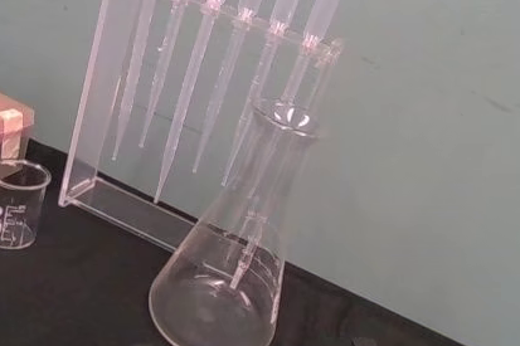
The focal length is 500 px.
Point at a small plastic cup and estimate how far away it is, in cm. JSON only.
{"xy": [19, 181], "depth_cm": 33.6}
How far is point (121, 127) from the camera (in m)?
0.408
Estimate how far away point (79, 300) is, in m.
0.310
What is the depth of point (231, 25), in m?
0.324
